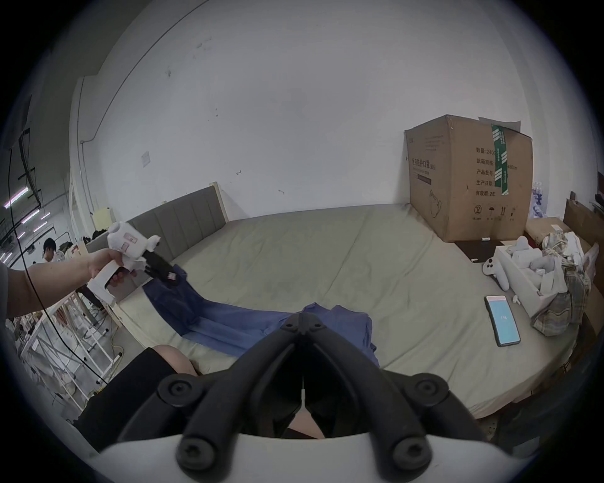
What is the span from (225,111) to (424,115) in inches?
58.61

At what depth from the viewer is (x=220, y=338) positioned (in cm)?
37.8

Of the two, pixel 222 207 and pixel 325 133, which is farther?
pixel 222 207

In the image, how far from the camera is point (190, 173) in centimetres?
146.1

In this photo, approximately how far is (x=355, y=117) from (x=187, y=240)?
4.696 feet

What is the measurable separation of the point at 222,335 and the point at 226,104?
158.2cm

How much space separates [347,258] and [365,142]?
85.5cm

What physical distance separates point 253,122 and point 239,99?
9.99 inches

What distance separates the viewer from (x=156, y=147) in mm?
1401

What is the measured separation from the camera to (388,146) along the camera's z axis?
984 millimetres

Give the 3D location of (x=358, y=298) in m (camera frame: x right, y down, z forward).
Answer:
(0.152, 0.152, 0.448)

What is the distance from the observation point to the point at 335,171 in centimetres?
116.3

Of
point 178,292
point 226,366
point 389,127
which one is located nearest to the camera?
point 226,366

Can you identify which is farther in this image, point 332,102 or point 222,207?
point 222,207

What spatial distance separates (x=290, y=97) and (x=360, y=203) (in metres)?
0.914

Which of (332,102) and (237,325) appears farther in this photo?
(332,102)

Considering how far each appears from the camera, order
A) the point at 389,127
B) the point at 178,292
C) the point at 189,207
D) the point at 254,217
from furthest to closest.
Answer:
1. the point at 254,217
2. the point at 189,207
3. the point at 389,127
4. the point at 178,292

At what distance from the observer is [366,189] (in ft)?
3.813

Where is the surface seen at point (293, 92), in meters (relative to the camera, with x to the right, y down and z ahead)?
(-0.057, -1.037, 0.960)

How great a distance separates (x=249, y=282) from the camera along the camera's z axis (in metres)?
0.608

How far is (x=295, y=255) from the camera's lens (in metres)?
0.726

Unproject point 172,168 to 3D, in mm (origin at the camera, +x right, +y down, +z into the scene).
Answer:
(-1392, -788, 1486)

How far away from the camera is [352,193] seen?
1202 mm
